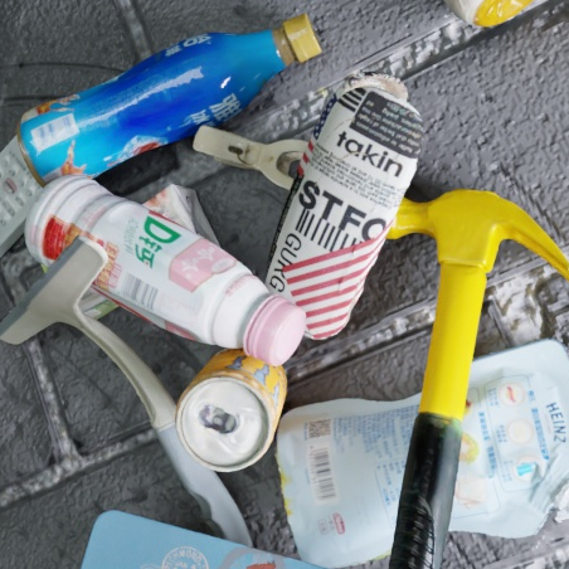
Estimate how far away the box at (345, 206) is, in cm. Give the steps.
Endpoints: (395, 78), (296, 304)
True span ≈ 15.4 cm
Span in pixels = √((395 − 296)² + (304 − 78)²) = 247 px
Focal length ≈ 1160 px
Depth = focal length × true span ÷ span in pixels = 1160 × 15.4 ÷ 247 = 72.3 cm
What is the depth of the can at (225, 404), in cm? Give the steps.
Endpoints: (231, 349), (231, 472)
True span ≈ 7.6 cm
Span in pixels = 472 − 349 = 123 px
Depth = focal length × true span ÷ span in pixels = 1160 × 7.6 ÷ 123 = 71.7 cm
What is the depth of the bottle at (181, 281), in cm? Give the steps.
Endpoints: (34, 202), (298, 345)
True span ≈ 19.4 cm
Span in pixels = √((298 − 34)² + (345 − 202)²) = 300 px
Depth = focal length × true span ÷ span in pixels = 1160 × 19.4 ÷ 300 = 75.0 cm
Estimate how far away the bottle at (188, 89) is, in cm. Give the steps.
Endpoints: (25, 156), (314, 33)
True span ≈ 22.2 cm
Span in pixels = √((314 − 25)² + (156 − 33)²) = 314 px
Depth = focal length × true span ÷ span in pixels = 1160 × 22.2 ÷ 314 = 82.0 cm
